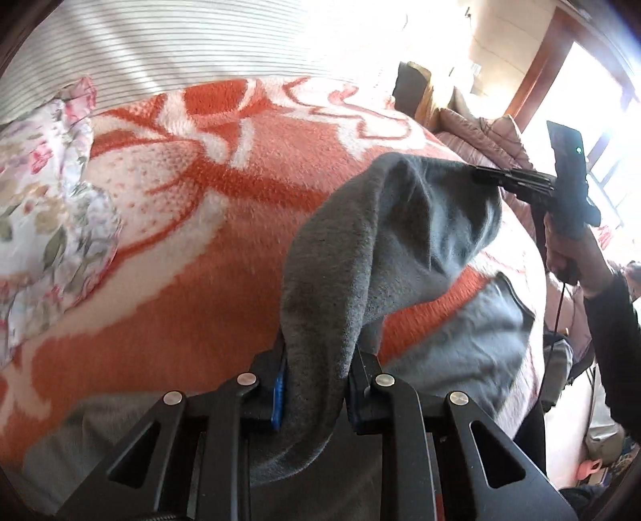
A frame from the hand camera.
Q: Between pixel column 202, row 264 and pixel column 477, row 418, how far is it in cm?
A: Approximately 23.6 centimetres.
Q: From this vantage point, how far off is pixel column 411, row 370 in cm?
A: Roughly 20.0 centimetres.
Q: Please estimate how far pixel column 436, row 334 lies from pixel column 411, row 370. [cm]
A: Somewhere around 5.1 centimetres.
